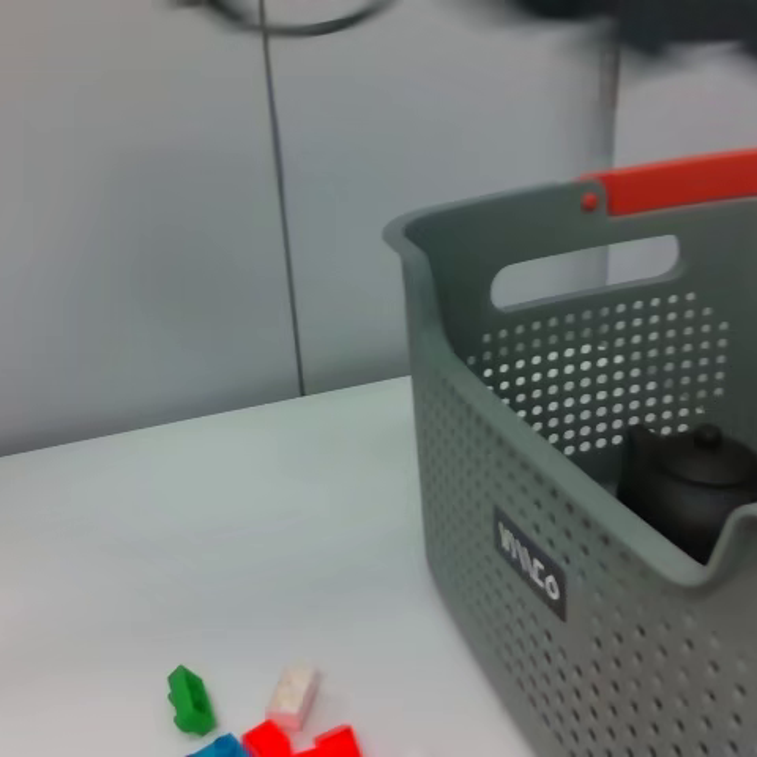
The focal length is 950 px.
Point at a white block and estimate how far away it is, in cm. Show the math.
Position in the image: (295, 688)
Endpoints: (282, 727), (304, 666)
Size in the image = √((304 - 282)² + (727 - 666)²) = 65 px
Real size ≈ 3.2 cm
Distance = focal length · real size / size in the image = 950 · 3.2 / 65 = 46.8 cm
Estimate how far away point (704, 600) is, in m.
0.260
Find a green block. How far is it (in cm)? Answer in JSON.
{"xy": [190, 697], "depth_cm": 44.2}
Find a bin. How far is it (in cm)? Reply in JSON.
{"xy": [555, 522], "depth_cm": 33.2}
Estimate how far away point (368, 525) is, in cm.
57.6
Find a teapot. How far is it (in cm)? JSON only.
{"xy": [697, 481], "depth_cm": 49.4}
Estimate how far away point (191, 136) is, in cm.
66.6
